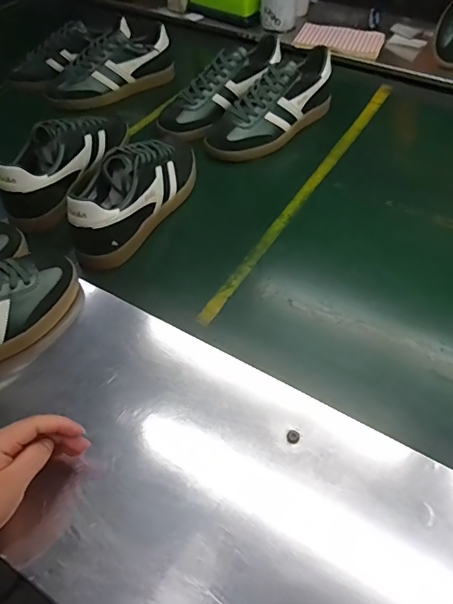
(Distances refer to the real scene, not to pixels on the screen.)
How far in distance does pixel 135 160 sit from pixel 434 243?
18.00 inches

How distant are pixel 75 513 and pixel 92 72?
77.8cm

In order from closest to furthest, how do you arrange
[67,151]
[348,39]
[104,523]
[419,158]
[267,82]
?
[104,523], [67,151], [267,82], [348,39], [419,158]

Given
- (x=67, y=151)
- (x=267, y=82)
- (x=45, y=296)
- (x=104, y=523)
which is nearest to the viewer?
(x=104, y=523)

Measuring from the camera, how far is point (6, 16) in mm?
1229

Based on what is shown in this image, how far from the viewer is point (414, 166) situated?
1.183 metres

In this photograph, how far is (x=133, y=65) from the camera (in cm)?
86.3

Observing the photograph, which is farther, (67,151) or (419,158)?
(419,158)

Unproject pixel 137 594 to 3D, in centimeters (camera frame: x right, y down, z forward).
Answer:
(-7.1, 23.3, 35.3)

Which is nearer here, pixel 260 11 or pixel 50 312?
pixel 50 312

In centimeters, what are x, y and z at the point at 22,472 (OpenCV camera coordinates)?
(-16.1, 13.5, 35.0)

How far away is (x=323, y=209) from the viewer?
666 millimetres

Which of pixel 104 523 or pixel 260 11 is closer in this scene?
pixel 104 523

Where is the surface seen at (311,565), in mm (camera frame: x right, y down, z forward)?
(69, 216, 363)

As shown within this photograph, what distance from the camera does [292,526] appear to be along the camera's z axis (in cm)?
38.1

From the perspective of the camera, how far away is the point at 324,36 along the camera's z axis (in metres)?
0.993

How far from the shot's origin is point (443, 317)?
0.676 metres

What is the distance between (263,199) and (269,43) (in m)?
0.301

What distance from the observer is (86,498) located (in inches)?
15.55

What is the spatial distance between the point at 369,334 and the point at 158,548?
33.0 cm

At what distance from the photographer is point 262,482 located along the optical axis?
0.405 m

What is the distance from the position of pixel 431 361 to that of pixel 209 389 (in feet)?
0.860

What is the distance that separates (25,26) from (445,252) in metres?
1.356
